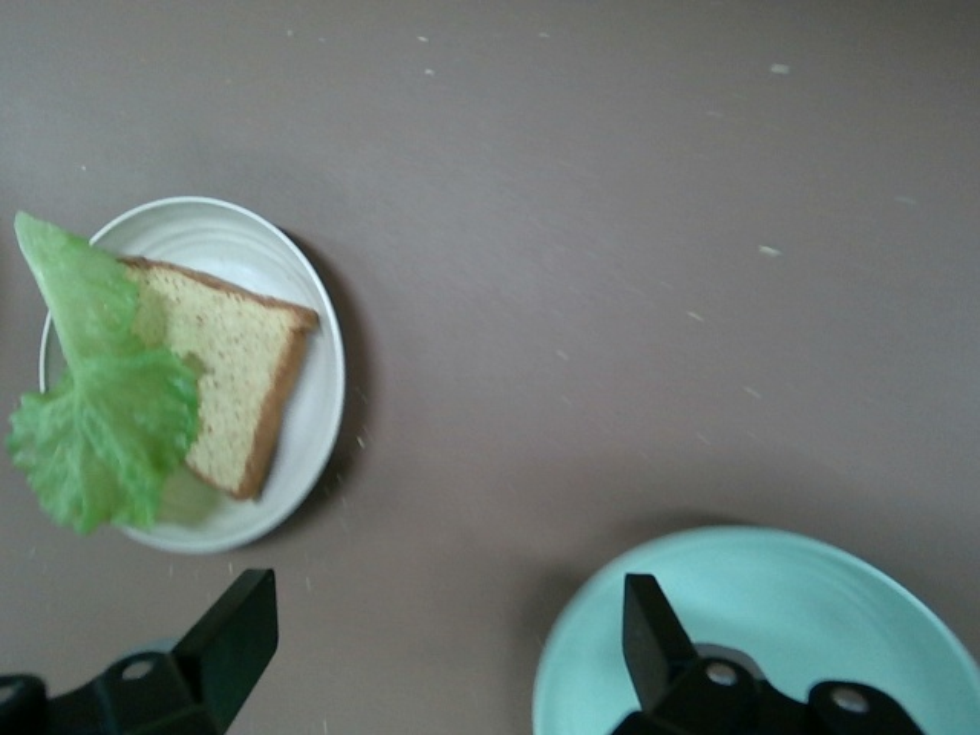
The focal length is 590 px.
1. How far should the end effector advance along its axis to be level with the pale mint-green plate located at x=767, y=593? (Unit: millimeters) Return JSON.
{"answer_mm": 110}
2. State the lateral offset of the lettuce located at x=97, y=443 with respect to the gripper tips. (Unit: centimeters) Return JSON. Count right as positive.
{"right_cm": -20.3}
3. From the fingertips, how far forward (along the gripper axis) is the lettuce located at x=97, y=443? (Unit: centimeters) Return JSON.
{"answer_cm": 15.9}
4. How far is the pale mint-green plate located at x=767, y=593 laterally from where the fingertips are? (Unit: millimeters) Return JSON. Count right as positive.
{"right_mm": 143}
